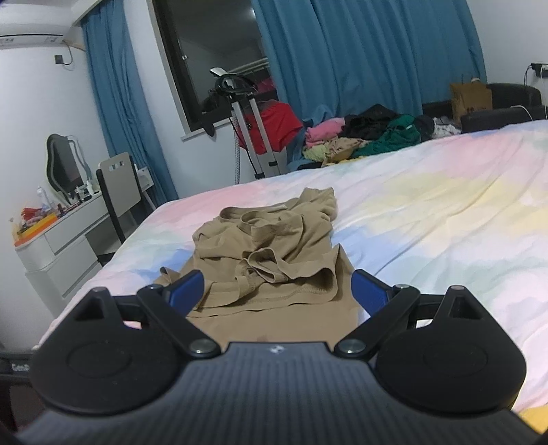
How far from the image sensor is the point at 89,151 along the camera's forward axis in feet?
5.217

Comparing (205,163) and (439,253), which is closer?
(439,253)

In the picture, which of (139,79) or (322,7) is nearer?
(322,7)

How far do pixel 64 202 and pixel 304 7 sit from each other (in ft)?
6.713

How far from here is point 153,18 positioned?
4.677 ft

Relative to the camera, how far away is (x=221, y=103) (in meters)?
1.756

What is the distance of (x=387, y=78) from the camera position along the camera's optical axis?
1399 millimetres

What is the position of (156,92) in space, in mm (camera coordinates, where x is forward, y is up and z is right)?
(1690, 951, -959)

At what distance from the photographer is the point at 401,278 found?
0.925ft

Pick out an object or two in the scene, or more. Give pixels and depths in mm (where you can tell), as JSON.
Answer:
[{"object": "tan garment", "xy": [271, 246]}, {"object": "red cloth", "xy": [281, 127], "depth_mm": 1359}]

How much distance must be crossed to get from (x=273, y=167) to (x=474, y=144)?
1.081 meters

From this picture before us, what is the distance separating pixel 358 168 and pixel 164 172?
1.717m

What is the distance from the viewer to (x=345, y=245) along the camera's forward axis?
371mm

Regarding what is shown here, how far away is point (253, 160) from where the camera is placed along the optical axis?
1.232m

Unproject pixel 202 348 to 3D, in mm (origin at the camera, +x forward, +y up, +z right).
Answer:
(55, -34, -19)

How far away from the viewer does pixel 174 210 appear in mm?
739

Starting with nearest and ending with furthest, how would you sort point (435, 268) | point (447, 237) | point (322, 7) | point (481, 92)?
point (435, 268)
point (447, 237)
point (481, 92)
point (322, 7)

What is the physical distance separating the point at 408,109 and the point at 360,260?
5.092 feet
